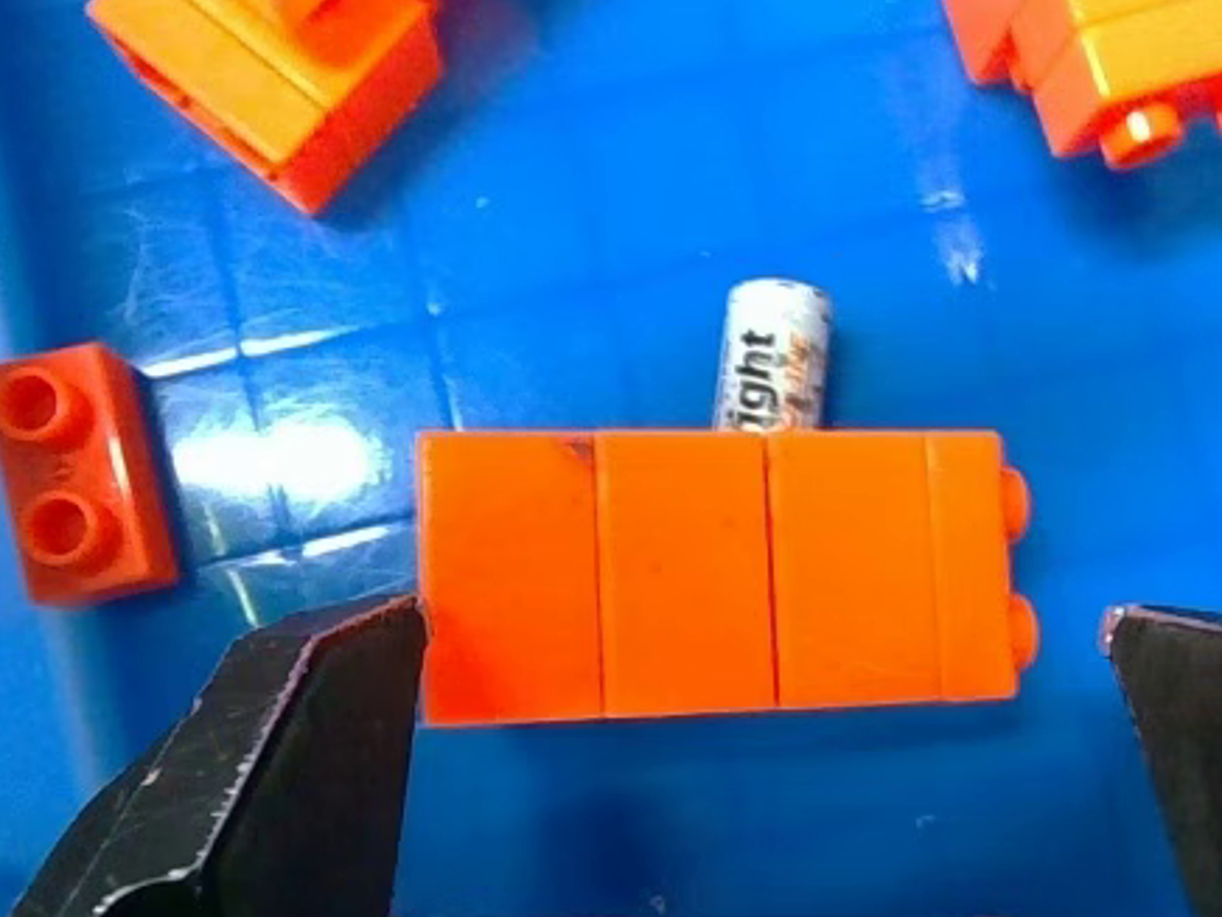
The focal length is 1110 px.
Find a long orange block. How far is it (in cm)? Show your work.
Location: (716, 570)
Edges: (679, 433), (689, 713)
Size in the image = √((689 - 679)² + (713 - 433)²) = 280 px
Real size ≈ 3.0 cm
Distance = focal length · real size / size in the image = 1110 · 3.0 / 280 = 11.9 cm
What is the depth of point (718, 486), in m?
0.117
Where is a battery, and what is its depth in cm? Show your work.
Location: (772, 354)
Edges: (720, 351), (829, 361)
Size in the image = √((829 - 720)² + (361 - 351)²) = 109 px
Real size ≈ 1.3 cm
Distance = focal length · real size / size in the image = 1110 · 1.3 / 109 = 13.2 cm
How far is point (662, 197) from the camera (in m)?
0.146
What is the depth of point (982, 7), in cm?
13.9
